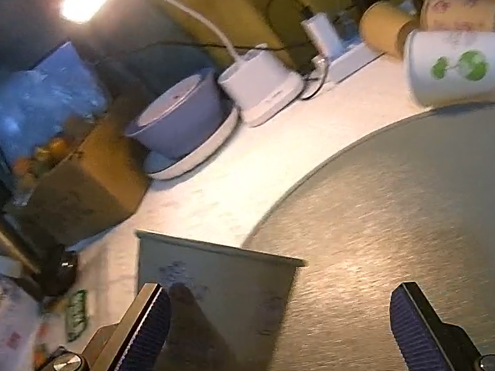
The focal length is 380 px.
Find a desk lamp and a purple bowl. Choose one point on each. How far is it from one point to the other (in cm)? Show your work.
Desk lamp: pixel (259, 81), depth ≈ 54.3 cm
Purple bowl: pixel (186, 114), depth ≈ 50.7 cm
Offset in the image plane ≈ 11.2 cm
Depth offset = 54.3 − 50.7 = 3.6 cm
Straight-line distance = √(offset in the image plane² + depth offset²) = √(11.2² + 3.6²) = 11.8 cm
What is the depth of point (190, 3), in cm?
49.6
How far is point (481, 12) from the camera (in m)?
0.293
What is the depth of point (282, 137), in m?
0.459
